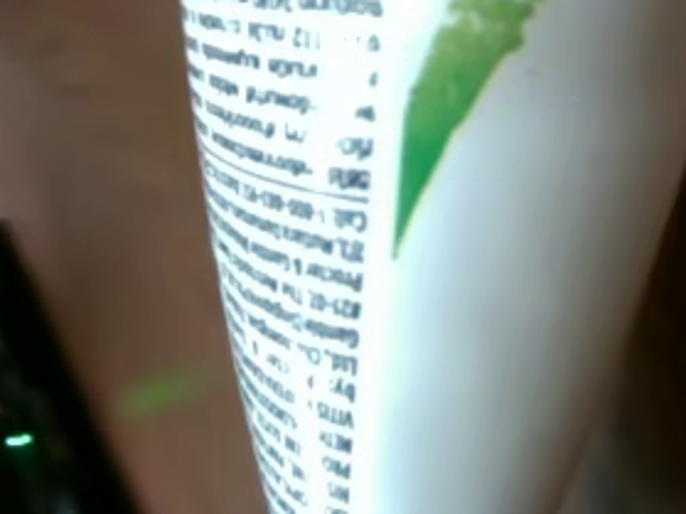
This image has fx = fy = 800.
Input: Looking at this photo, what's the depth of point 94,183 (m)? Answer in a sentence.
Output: Point 94,183 lies at roughly 0.326 m from the camera.
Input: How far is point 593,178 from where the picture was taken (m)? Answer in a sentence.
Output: The camera is separated from point 593,178 by 0.055 m.
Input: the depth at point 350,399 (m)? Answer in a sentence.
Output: The range from the camera to point 350,399 is 0.061 m.
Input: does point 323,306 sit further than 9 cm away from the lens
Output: no
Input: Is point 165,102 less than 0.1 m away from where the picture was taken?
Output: no
